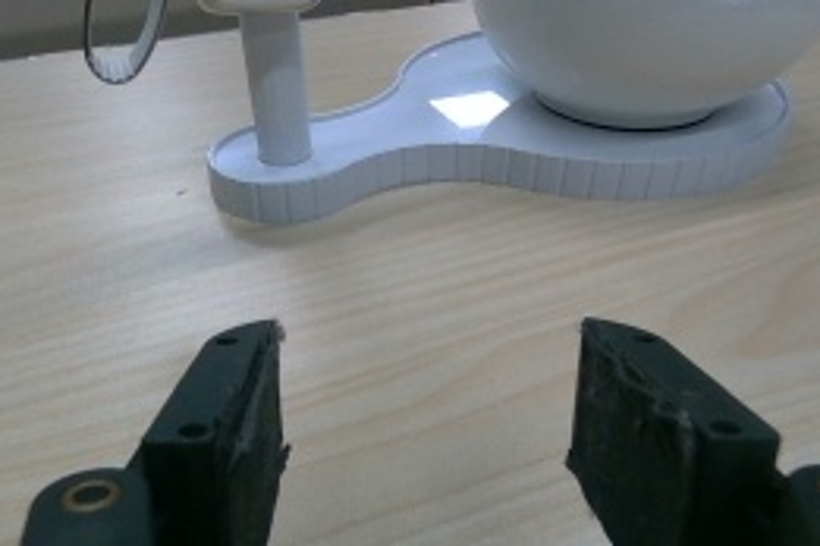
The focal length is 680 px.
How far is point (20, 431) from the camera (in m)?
0.169
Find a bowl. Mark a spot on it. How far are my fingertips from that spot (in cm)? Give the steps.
Where the fingertips would meet: at (435, 368), depth ~ 11.4 cm
Bowl: at (642, 36), depth ~ 22.3 cm
Forward = object depth - fingertip depth = 22.3 - 11.4 = 10.9 cm
Right of the fingertips ~ 7.8 cm
Down from the fingertips ~ -10.2 cm
Total distance = sqrt(forward**2 + right**2 + down**2) = sqrt(10.9**2 + 7.8**2 + (-10.2)**2) = 16.8 cm
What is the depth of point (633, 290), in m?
0.209
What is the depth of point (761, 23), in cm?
21.6
